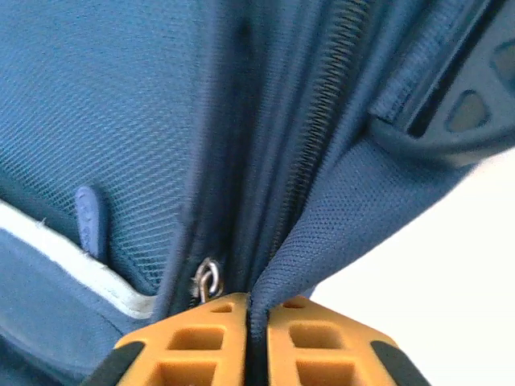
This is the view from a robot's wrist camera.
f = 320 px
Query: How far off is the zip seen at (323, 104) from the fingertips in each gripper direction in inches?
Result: Right 0.6 inches, then up 2.3 inches, then forward 0.3 inches
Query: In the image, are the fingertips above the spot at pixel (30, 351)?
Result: Yes
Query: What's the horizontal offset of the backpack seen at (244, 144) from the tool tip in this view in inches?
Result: Left 0.2 inches
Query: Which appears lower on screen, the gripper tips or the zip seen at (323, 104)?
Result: The gripper tips
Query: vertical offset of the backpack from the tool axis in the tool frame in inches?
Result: Up 1.8 inches
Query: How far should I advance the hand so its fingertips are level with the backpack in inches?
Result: About 0.6 inches
